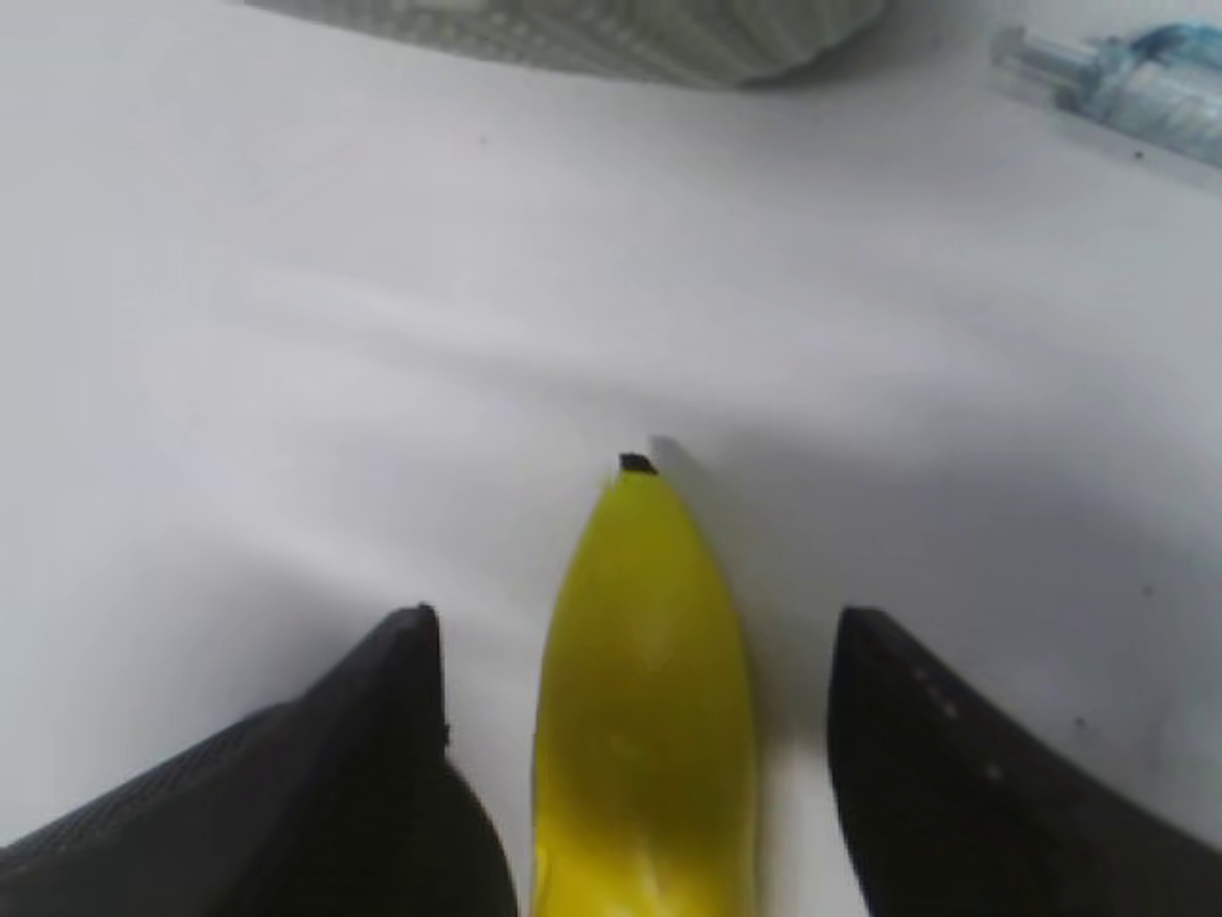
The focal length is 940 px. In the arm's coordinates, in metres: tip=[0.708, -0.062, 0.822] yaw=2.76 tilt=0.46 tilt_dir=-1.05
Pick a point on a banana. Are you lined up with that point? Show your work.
Banana: pixel (648, 717)
Going straight down, the gripper lands at: (664, 669)
Offset right in the image ~ -0.002 m
Offset up in the image ~ -0.006 m
Image right, in the arm's axes = (cos(yaw), sin(yaw)) = (cos(2.76), sin(2.76)) = (-0.928, 0.372)
Image up, in the arm's axes = (-sin(yaw), cos(yaw)) = (-0.372, -0.928)
Move = offset right * image right + offset up * image up = -0.002 * (-0.928, 0.372) + (-0.006) * (-0.372, -0.928) = (0.004, 0.005) m
New position = tip + move = (0.708, -0.062) + (0.004, 0.005) = (0.712, -0.057) m
Length of the move = sqrt(0.004**2 + 0.005**2) = 0.006 m
Lined up (within 0.02 m)? 0.006 < 0.02, so yes
